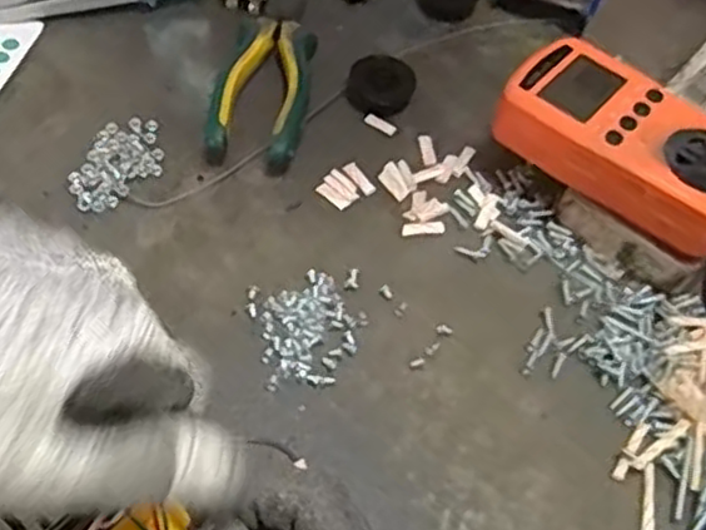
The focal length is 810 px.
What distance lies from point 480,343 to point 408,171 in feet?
0.365

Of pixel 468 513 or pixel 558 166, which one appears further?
pixel 558 166

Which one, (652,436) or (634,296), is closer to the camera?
(652,436)

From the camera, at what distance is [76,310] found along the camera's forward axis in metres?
0.204

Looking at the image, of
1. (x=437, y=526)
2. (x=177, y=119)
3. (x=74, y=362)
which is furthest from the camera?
(x=177, y=119)

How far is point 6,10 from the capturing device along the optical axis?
1.576ft

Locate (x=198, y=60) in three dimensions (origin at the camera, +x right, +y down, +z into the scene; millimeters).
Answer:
(-94, -124, 488)

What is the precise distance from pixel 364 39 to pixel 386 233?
0.160 m

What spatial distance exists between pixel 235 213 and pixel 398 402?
13.3cm

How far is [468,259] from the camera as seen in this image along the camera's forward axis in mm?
428

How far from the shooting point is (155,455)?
21.1 centimetres

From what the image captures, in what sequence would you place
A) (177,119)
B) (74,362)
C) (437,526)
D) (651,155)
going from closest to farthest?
(74,362), (437,526), (651,155), (177,119)

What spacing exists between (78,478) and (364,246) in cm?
24.6

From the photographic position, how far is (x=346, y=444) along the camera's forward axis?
365 mm

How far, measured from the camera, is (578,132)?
15.91 inches

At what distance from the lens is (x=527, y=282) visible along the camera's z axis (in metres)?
0.425

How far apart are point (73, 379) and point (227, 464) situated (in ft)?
0.164

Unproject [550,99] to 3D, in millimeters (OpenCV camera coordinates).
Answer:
(98, -82, 413)

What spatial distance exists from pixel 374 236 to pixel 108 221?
5.50 inches

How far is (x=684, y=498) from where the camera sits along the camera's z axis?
1.211 ft

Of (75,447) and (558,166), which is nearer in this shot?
(75,447)

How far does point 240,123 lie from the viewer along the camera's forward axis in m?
0.471

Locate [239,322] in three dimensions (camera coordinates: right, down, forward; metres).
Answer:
(-0.055, 0.028, 0.392)
